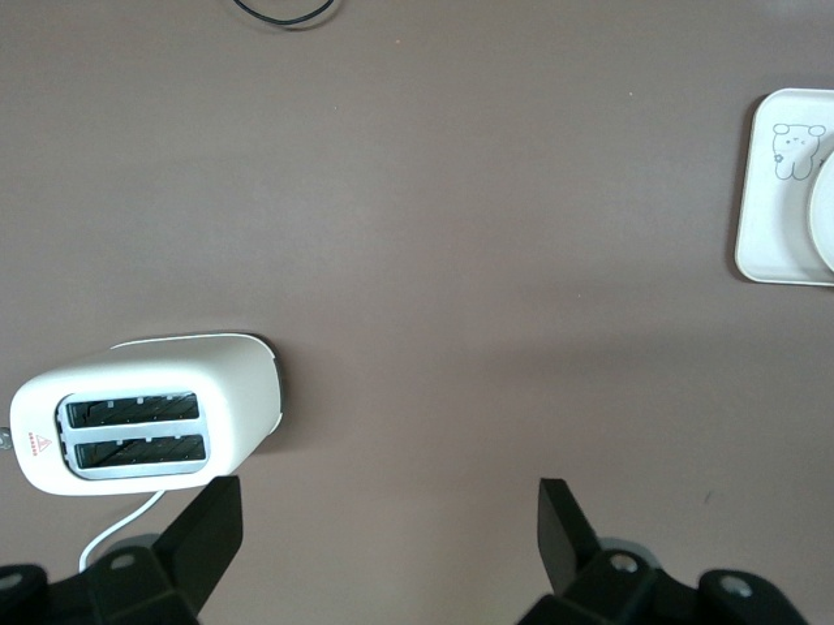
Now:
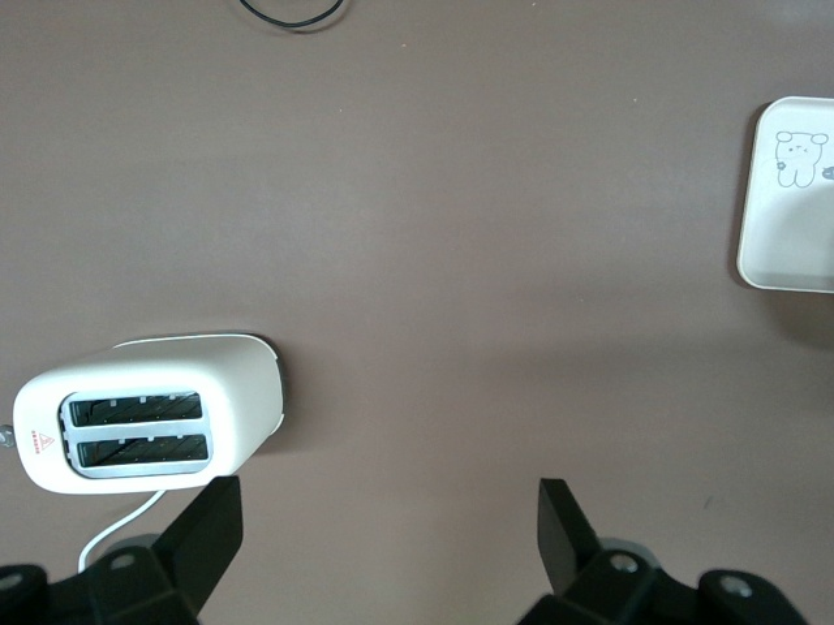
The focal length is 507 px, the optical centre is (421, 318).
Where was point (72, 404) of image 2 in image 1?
[69, 405]
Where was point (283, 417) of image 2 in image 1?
[281, 416]
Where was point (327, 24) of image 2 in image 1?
[320, 21]
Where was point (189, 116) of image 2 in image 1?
[183, 115]
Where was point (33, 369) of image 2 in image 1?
[30, 370]
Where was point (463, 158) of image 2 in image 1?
[458, 154]
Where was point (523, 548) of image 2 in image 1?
[523, 545]
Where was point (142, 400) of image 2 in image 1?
[140, 401]
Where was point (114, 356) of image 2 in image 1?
[110, 357]
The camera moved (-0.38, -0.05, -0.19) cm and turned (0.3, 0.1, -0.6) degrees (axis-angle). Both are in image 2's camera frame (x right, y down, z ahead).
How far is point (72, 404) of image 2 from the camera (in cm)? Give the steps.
Match in image 1: (69, 405)
Lens distortion: small
Corrected for the turn = (69, 405) rotated by (-0.3, -0.1, 0.6) degrees = (66, 404)
Shift in x = 66 - 72 = -6 px, too small to triangulate
Depth by eye ≈ 47.9 cm
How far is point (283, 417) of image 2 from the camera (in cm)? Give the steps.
Match in image 1: (281, 416)
Lens distortion: small
Corrected for the turn = (281, 416) rotated by (-0.3, -0.1, 0.6) degrees = (279, 417)
Shift in x = 279 - 283 = -4 px, too small to triangulate
Depth by eye ≈ 64.2 cm
